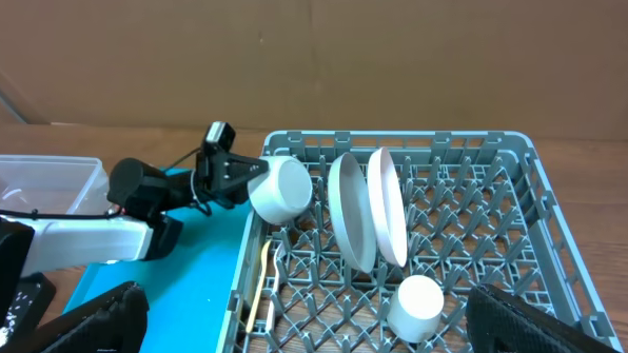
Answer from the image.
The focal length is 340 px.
Camera-to-bowl seen at (279,188) range?
[1] 558 mm
[2] 389 mm
Answer: 1
Camera-to-cup seen at (414,306) range?
[1] 438 mm
[2] 204 mm
Answer: 1
Camera-to-surface at (197,332) range?
[1] 278 mm
[2] 142 mm
[3] 72 mm
[4] 544 mm
Answer: 4
Camera-to-surface at (21,108) range?
[1] 348 mm
[2] 922 mm
[3] 567 mm
Answer: 2
